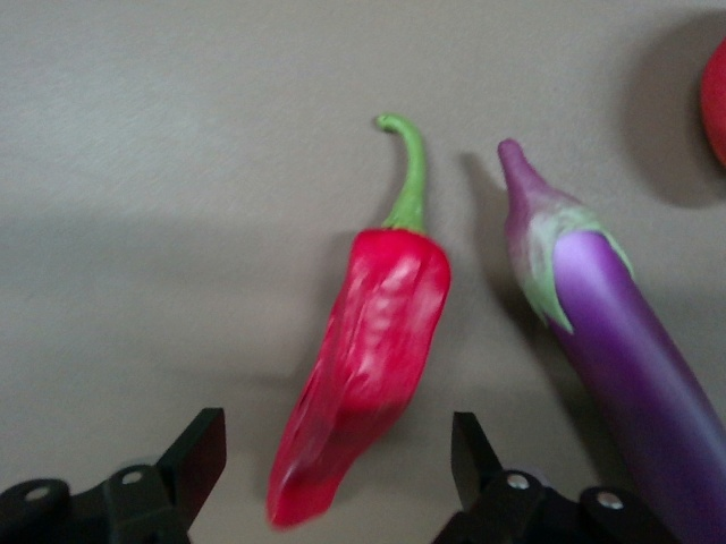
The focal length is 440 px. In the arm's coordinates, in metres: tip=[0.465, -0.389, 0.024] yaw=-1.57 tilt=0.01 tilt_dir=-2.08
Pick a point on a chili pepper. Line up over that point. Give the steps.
Chili pepper: at (370, 350)
Spot straight below the gripper: (339, 442)
Offset right in the picture ≈ 0.012 m
Offset up in the picture ≈ 0.037 m
Picture right, in the arm's axes = (cos(yaw), sin(yaw)) = (cos(-1.57), sin(-1.57)) = (0.001, -1.000)
Picture up, in the arm's axes = (-sin(yaw), cos(yaw)) = (1.000, 0.001)
Move = offset right × picture right + offset up × picture up = 0.012 × (0.001, -1.000) + 0.037 × (1.000, 0.001) = (0.037, -0.012) m
New position = tip + move = (0.465, -0.389) + (0.037, -0.012) = (0.502, -0.401) m
Length of the move = √(0.037² + (-0.012)²) = 0.039 m
Lined up already (within 0.02 m)? 0.039 ≥ 0.02, so no
